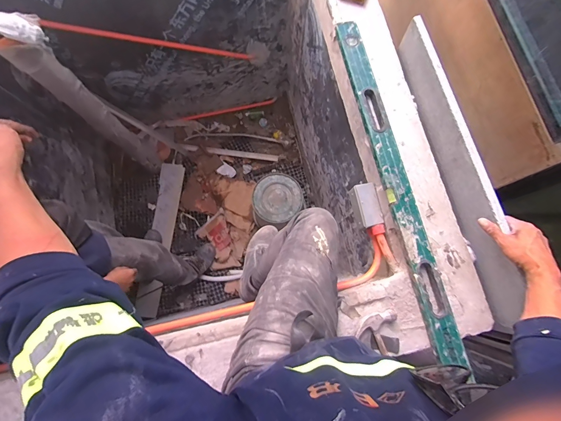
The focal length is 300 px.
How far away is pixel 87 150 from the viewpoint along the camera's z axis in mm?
1747

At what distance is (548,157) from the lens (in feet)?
2.249

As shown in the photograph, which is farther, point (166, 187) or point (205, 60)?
point (166, 187)

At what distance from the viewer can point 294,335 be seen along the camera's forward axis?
20.50 inches

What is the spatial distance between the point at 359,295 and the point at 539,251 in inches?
13.58

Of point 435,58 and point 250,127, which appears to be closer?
point 435,58

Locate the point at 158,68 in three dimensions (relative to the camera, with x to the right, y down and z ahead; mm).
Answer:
(-632, -740, 1535)

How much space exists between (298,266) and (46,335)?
1.419 ft

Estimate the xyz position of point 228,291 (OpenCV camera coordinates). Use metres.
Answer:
(-0.307, 0.481, 1.756)

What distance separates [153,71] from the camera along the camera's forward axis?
1545mm

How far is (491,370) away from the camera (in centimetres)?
102.7

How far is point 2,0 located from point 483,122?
1.667 m

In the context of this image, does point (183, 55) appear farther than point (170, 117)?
No

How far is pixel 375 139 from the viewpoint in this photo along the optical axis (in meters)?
0.740

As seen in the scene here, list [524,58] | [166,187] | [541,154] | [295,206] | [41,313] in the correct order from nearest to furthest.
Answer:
[41,313] < [524,58] < [541,154] < [295,206] < [166,187]

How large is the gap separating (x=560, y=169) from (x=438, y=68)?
0.368m

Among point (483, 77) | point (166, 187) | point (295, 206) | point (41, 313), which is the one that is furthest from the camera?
point (166, 187)

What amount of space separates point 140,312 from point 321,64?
160.7 cm

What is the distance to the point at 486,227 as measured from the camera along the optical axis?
2.049 feet

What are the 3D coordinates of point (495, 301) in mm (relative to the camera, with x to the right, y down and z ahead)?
(493, 209, 676)

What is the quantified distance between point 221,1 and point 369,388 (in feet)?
4.847

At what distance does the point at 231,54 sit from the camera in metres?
1.553

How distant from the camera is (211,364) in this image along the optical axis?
64.8 centimetres
